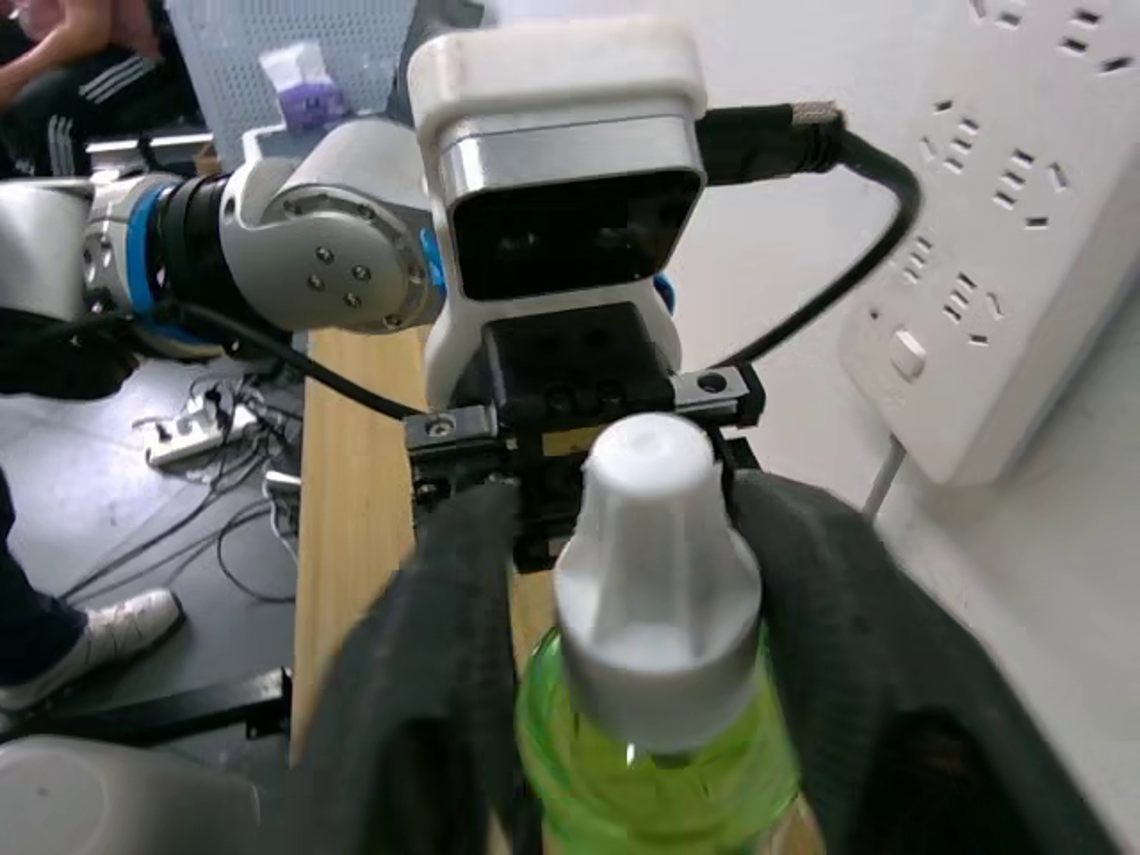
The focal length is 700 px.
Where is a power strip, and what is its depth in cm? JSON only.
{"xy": [971, 330], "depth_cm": 23.1}
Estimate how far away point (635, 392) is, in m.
0.145
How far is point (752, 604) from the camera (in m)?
0.084
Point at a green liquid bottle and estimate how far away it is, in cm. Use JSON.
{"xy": [654, 747], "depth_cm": 9.1}
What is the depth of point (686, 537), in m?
0.080
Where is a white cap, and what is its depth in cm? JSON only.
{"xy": [654, 574], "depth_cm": 8.2}
